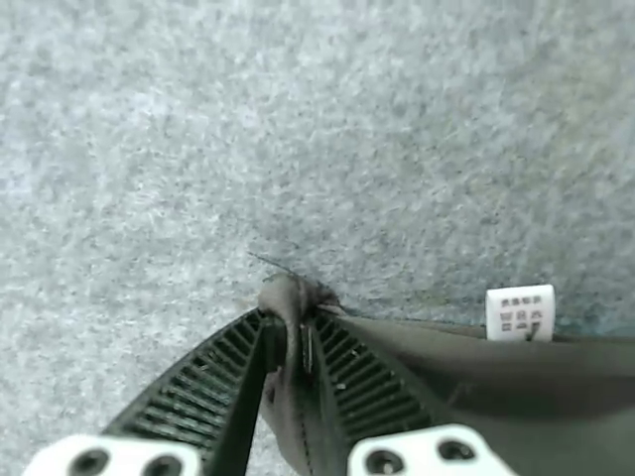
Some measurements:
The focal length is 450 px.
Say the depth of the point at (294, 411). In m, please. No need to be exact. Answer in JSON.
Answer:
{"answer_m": 0.12}
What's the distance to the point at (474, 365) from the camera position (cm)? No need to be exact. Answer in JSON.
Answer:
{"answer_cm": 11}
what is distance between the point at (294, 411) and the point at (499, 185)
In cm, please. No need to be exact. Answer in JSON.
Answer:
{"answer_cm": 8}
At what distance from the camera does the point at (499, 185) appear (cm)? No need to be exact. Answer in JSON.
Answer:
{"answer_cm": 11}
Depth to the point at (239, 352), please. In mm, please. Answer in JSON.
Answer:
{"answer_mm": 103}
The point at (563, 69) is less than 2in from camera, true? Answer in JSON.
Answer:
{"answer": false}
